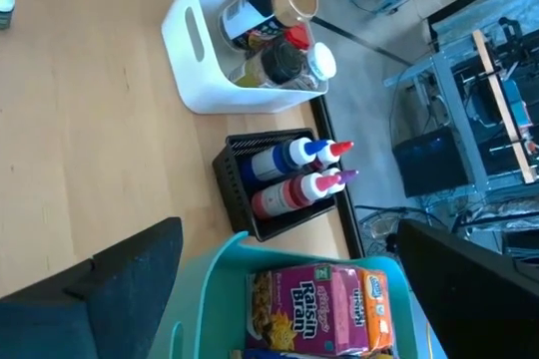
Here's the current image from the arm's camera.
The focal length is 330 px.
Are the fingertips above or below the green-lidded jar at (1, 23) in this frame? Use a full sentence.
The fingertips appear below the green-lidded jar at (1, 23) in the frame.

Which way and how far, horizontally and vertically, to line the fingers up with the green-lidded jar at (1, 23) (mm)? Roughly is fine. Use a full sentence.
Lining the jaws up with the green-lidded jar at (1, 23) requires a translation of 220 mm to the left and 81 mm up.

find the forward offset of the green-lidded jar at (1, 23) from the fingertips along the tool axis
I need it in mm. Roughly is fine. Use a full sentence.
The remaining forward travel before the fingers are even with the green-lidded jar at (1, 23) is 188 mm.

